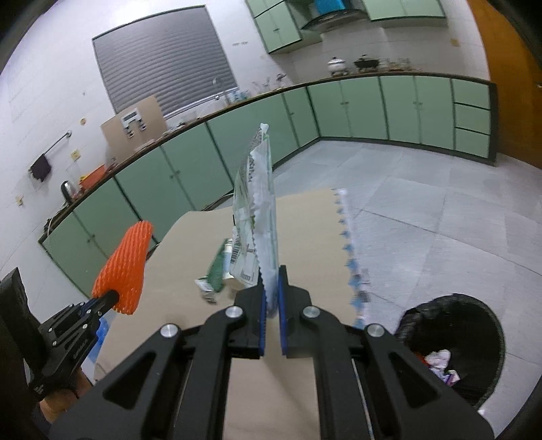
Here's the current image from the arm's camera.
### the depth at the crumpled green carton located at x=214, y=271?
382 millimeters

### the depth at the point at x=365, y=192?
1340 millimeters

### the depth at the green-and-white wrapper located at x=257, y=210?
112 millimeters

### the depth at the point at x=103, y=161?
1428 millimeters

